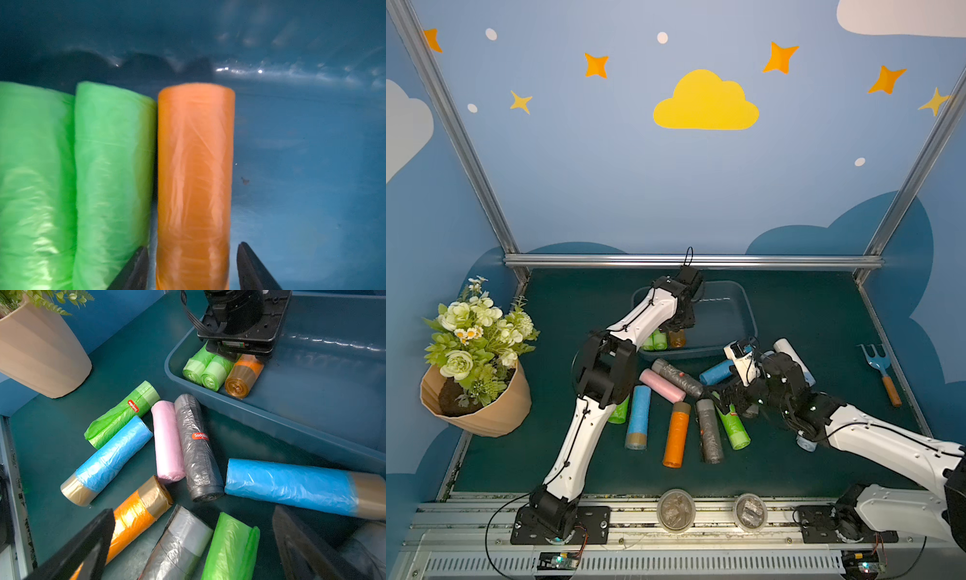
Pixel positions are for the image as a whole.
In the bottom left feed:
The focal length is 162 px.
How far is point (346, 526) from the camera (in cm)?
17.8
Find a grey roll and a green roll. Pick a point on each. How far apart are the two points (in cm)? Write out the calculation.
Grey roll: at (181, 545), depth ~ 17.2 cm
Green roll: at (231, 545), depth ~ 16.4 cm
Gap across the image ~ 5.2 cm
Depth gap = 17.2 - 16.4 = 0.8 cm
Distance = sqrt(gap across the image**2 + depth gap**2) = sqrt(5.2**2 + 0.8**2) = 5.3 cm
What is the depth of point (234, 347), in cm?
21.2
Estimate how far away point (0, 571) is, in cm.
25.1
